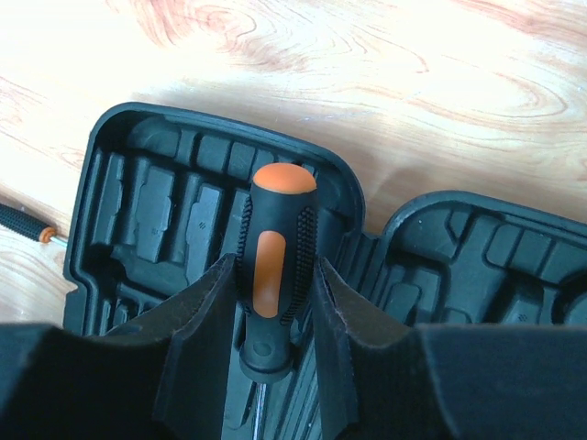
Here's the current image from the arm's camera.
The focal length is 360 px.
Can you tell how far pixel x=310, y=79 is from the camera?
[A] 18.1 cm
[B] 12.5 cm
A

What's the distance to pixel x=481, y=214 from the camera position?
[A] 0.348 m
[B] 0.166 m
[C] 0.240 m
B

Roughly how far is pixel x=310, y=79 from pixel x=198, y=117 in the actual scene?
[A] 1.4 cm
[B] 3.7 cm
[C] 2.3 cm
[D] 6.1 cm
D

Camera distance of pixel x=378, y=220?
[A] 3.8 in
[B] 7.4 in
B

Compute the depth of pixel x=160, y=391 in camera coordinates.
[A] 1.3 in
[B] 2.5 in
B

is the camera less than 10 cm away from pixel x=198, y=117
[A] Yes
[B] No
B

